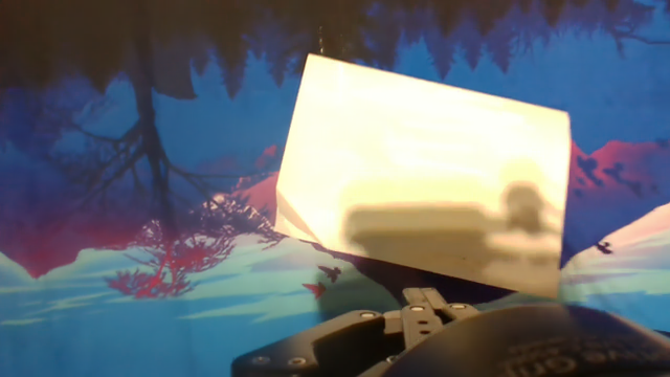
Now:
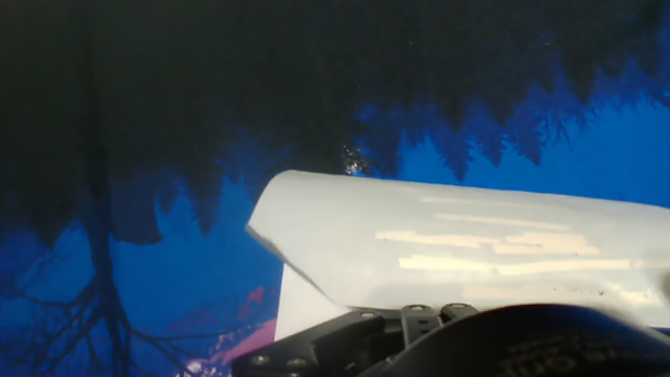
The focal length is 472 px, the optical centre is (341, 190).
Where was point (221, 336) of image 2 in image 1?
[241, 178]
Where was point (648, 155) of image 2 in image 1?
[590, 76]
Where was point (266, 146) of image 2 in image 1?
[287, 28]
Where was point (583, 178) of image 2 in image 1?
[537, 88]
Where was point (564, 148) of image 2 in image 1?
[528, 61]
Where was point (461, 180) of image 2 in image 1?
[443, 78]
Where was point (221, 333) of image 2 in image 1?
[241, 176]
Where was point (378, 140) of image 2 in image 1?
[381, 36]
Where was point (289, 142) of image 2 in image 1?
[307, 28]
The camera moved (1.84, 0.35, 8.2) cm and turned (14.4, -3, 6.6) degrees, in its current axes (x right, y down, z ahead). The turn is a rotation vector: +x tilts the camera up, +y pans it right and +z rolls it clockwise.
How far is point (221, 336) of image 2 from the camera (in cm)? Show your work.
In image 1: (241, 178)
Lens distortion: small
Without the rotation = (241, 178) rotated by (-14.4, 3, -6.6) degrees = (270, 308)
Disparity in x = 270 - 221 = 49 px
Pixels from centre = 270 - 341 = -71 px
Depth = (focal length · move right - pixels from centre · move ahead) / disparity = (472 · 1.84 - (-71) · 8.2) / 49 = (868.48 - (-582.2)) / 49 = 1450.68 / 49 = 29.6 cm
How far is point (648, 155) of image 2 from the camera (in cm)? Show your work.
In image 1: (590, 76)
Lens distortion: small
Without the rotation = (590, 76) rotated by (-14.4, 3, -6.6) degrees = (605, 166)
Disparity in x = 605 - 648 = -43 px
Pixels from centre = 605 - 341 = 264 px
Depth = (focal length · move right - pixels from centre · move ahead) / disparity = (472 · 1.84 - 264 · 8.2) / (-43) = (868.48 - 2164.8) / (-43) = -1296.32 / (-43) = 30.1 cm
